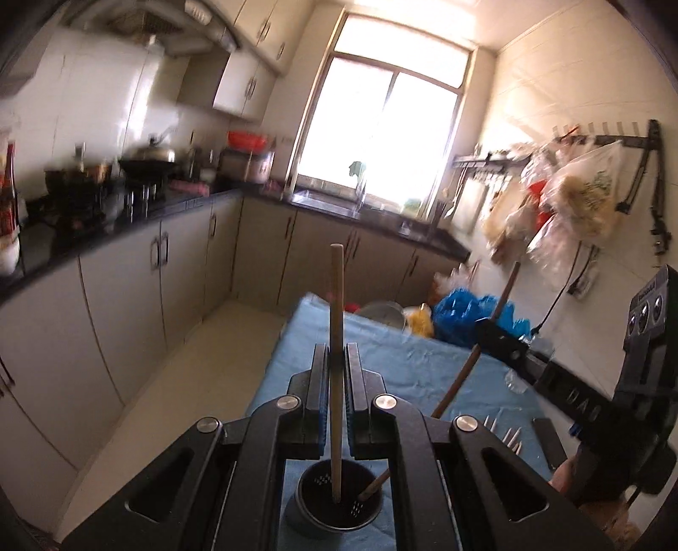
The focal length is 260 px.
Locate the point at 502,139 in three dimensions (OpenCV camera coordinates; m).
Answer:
(1.051, -0.914, 1.219)

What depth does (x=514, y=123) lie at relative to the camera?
1070 millimetres

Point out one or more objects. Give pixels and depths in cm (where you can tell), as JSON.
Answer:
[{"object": "blue-clothed table", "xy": [424, 365], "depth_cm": 55.2}, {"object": "dark holder", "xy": [319, 503]}]

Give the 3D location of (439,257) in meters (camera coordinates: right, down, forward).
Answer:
(0.619, -0.157, 1.480)

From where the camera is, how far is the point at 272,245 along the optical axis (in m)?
1.567

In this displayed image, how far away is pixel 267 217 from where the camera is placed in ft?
4.905

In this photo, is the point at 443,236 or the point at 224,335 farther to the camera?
the point at 443,236

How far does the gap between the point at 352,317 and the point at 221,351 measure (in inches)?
38.03

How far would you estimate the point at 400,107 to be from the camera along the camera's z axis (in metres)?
1.667

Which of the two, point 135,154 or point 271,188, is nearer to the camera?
point 135,154

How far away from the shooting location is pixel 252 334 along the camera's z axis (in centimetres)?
149.4

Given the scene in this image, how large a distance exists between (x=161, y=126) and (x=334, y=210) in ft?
3.913

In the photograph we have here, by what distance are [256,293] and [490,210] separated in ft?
5.135

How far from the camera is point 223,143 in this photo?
173.4cm

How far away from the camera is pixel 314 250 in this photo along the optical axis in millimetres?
1551

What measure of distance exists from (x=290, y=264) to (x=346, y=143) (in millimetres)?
1078

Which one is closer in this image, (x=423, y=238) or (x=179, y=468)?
(x=179, y=468)

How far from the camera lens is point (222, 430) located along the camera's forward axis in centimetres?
6.5
